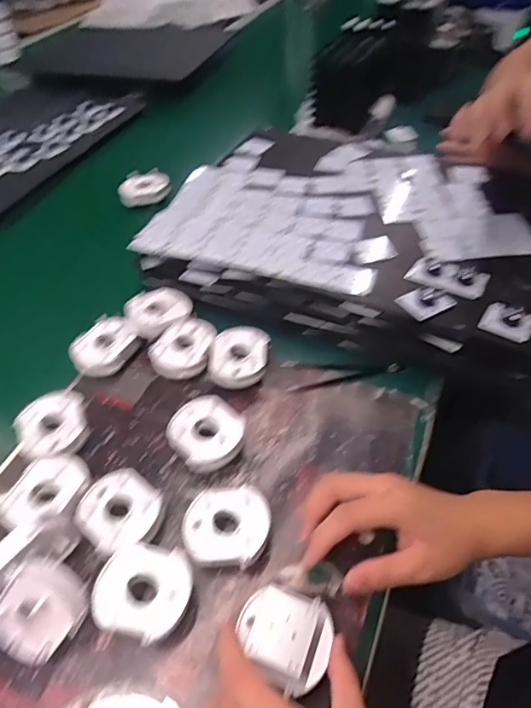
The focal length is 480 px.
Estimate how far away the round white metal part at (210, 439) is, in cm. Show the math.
Endpoints: (186, 466), (239, 413)
Physical size ≈ 7.4 cm
Size in pixels = sqrt((239 - 186)^2 + (466 - 413)^2) = 75 px
Distance from the camera = focal length * physical size / size in pixels = 480 * 7.4 / 75 = 47.4 cm
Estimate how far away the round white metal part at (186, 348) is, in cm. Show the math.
Endpoints: (148, 349), (209, 349)
Physical size ≈ 7.1 cm
Size in pixels = 209 - 148 = 61 px
Distance from the camera = focal length * physical size / size in pixels = 480 * 7.1 / 61 = 55.9 cm
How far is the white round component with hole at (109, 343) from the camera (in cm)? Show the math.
Endpoints: (77, 370), (131, 325)
Physical size ≈ 8.3 cm
Size in pixels = sqrt((131 - 77)^2 + (370 - 325)^2) = 70 px
Distance from the camera = focal length * physical size / size in pixels = 480 * 8.3 / 70 = 56.9 cm
